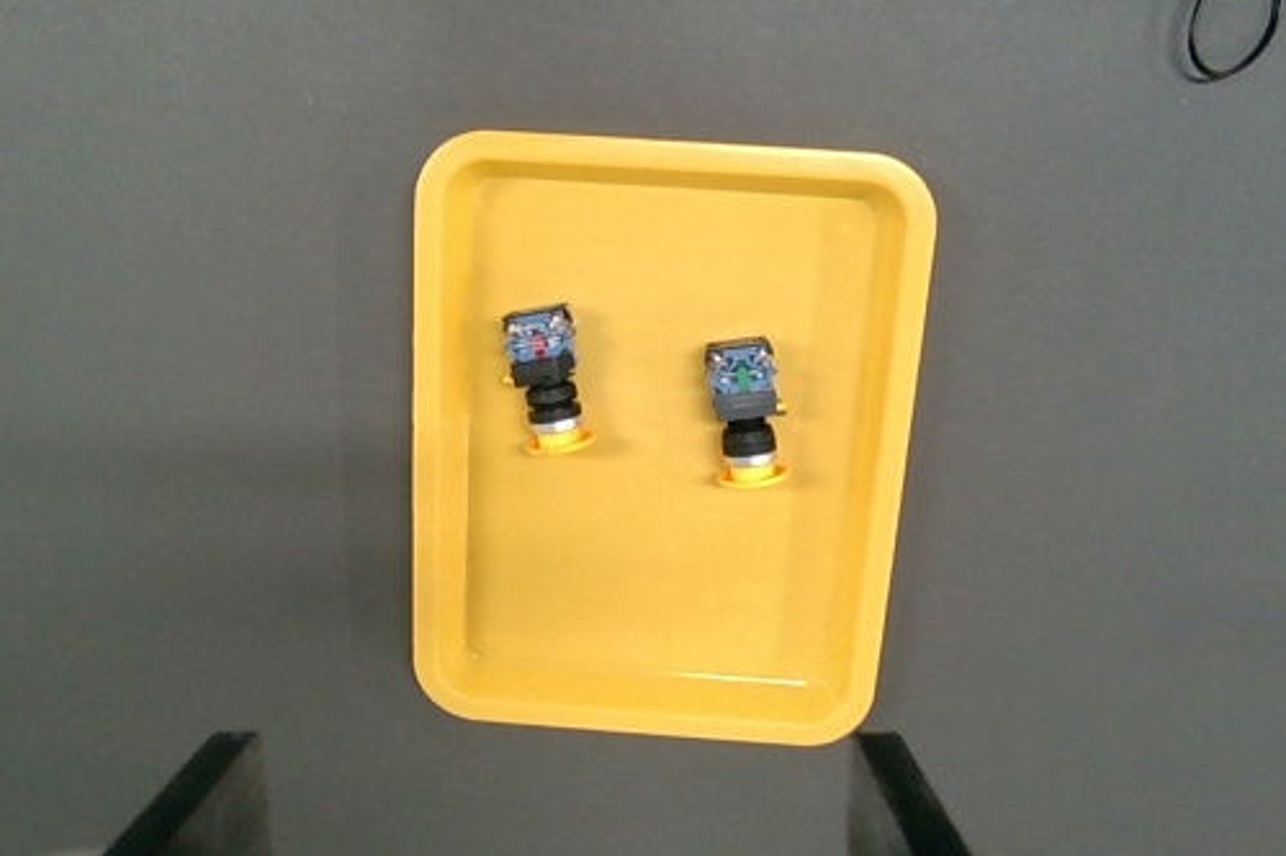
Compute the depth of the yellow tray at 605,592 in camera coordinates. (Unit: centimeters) It's 59.1 centimeters away.
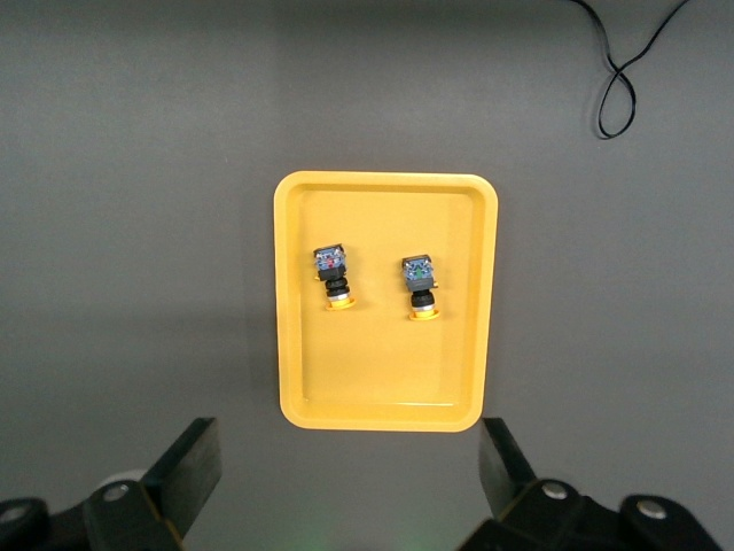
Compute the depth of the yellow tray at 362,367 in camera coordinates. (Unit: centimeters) It's 60.1 centimeters away.
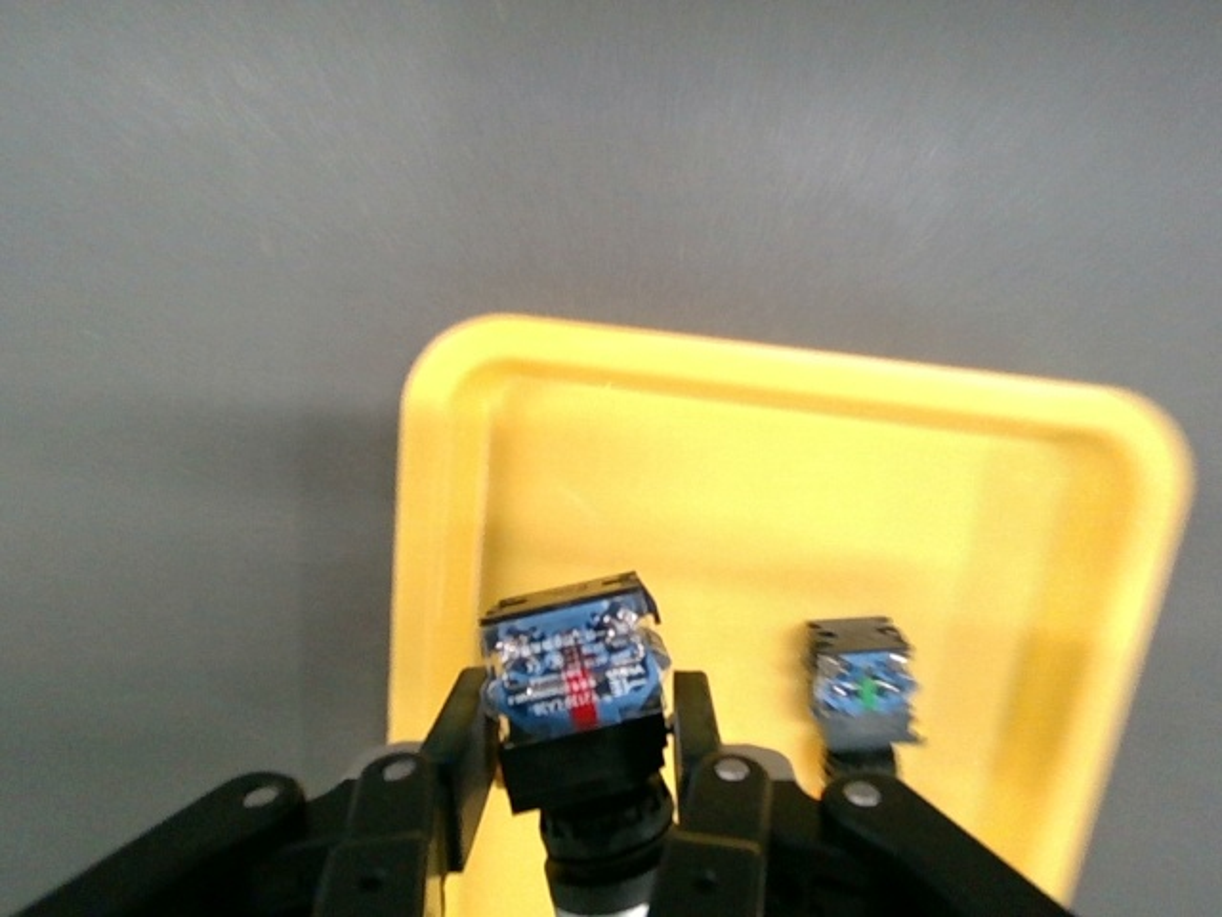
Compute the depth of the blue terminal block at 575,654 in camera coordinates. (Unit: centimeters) It's 15.0 centimeters away.
